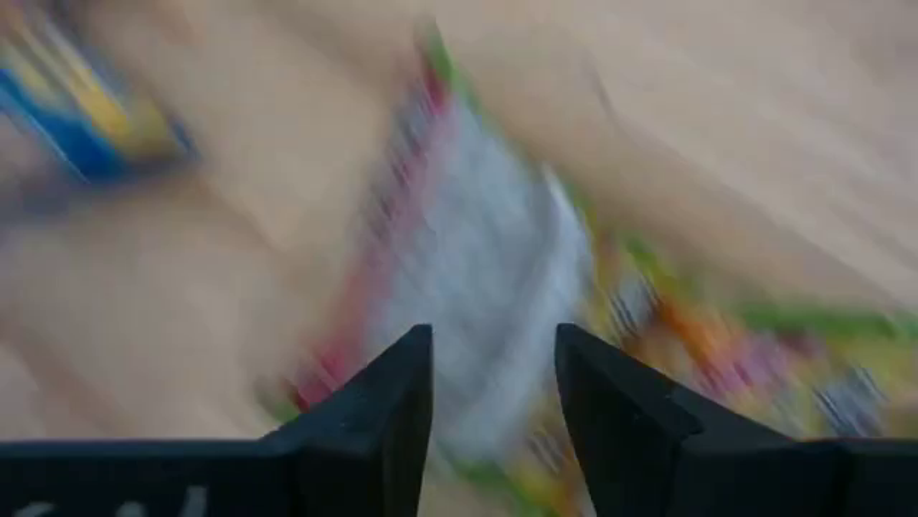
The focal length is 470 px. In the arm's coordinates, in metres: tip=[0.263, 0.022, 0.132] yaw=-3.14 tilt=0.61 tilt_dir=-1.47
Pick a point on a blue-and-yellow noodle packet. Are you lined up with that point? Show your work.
Blue-and-yellow noodle packet: pixel (78, 135)
Where the gripper would land, going straight down: (494, 364)
Error right in the picture ≈ -0.249 m
Error up in the picture ≈ 0.133 m
Picture right, in the arm's axes = (cos(yaw), sin(yaw)) = (cos(-3.14), sin(-3.14)) = (-1.000, -0.002)
Picture up, in the arm's axes = (-sin(yaw), cos(yaw)) = (0.002, -1.000)
Move = error right × picture right + error up × picture up = -0.249 × (-1.000, -0.002) + 0.133 × (0.002, -1.000) = (0.249, -0.133) m
New position = tip + move = (0.263, 0.022) + (0.249, -0.133) = (0.512, -0.111) m
Distance to move = √(0.249² + (-0.133)²) = 0.282 m
Lined up (within 0.02 m)? 0.282 ≥ 0.02, so no
